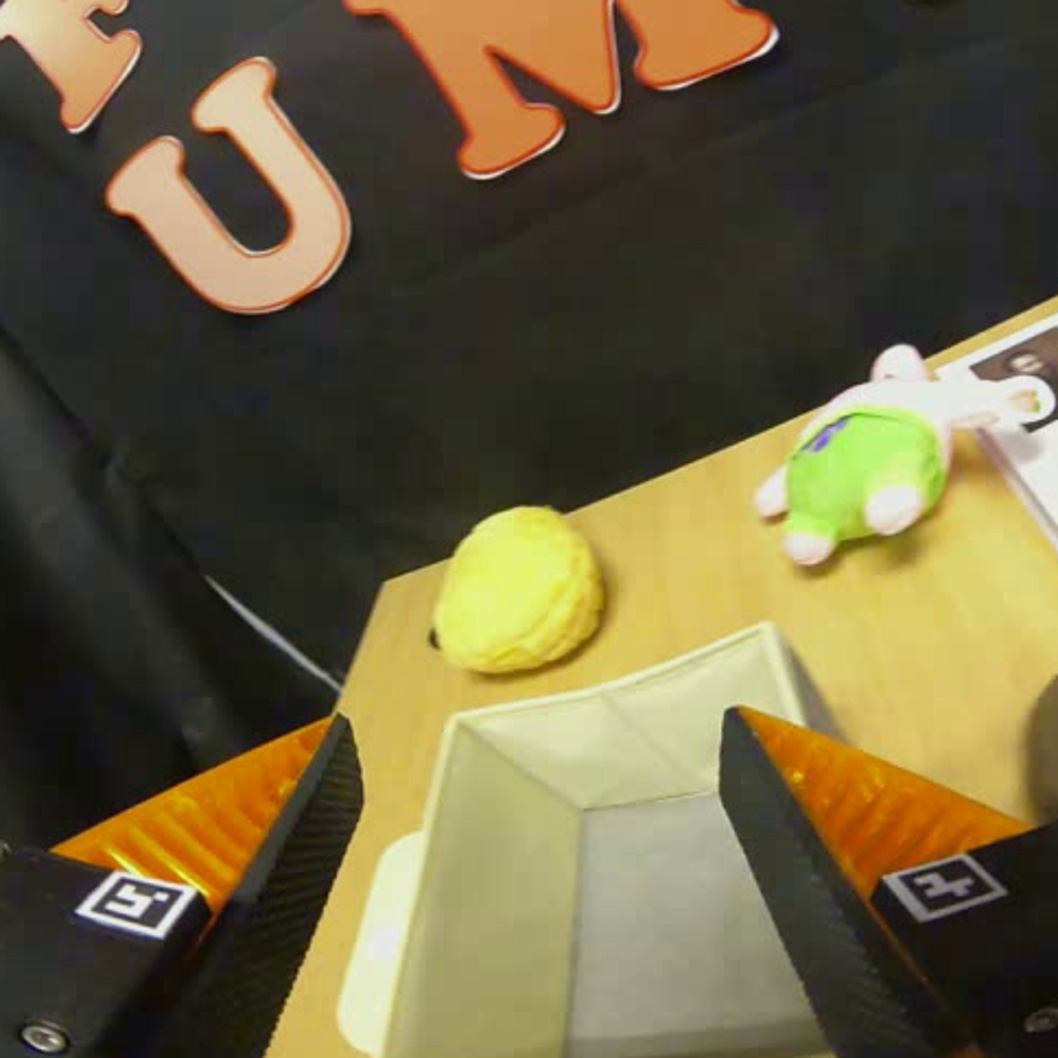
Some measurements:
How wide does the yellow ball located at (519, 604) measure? ~14.2 cm.
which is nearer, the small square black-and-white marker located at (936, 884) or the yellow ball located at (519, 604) The small square black-and-white marker.
